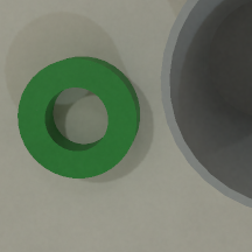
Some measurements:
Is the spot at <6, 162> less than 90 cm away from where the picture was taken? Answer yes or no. Yes
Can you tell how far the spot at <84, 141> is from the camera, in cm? From where the picture was taken, the spot at <84, 141> is about 34.3 cm away.
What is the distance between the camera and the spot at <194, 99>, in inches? From the lens, the spot at <194, 99> is about 10.5 in away.
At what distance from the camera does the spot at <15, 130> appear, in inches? The spot at <15, 130> appears at a camera distance of 13.6 in.
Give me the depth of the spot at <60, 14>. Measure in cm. Along the camera's viewing axis, the spot at <60, 14> is 33.4 cm out.
